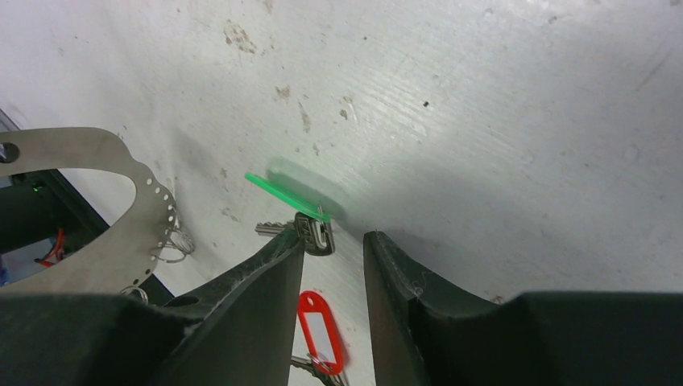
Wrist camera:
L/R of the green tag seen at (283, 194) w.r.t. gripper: left
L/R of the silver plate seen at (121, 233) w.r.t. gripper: left
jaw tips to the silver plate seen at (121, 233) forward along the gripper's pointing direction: 3.3 centimetres
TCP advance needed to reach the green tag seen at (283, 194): 2.8 centimetres
